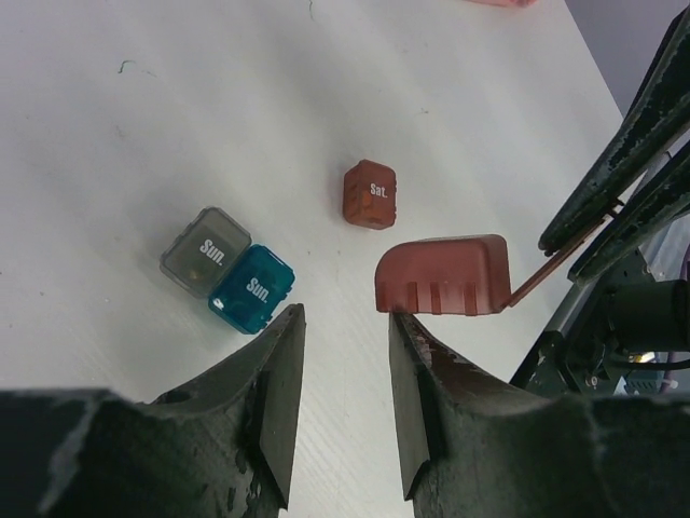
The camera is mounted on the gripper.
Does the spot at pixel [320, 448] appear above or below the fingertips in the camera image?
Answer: Below.
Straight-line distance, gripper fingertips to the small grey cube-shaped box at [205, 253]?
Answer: 3.3 in.
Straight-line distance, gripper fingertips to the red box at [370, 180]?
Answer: 5.0 in.
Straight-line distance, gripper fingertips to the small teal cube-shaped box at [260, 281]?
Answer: 2.8 in.
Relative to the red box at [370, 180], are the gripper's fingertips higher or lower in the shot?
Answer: Lower.
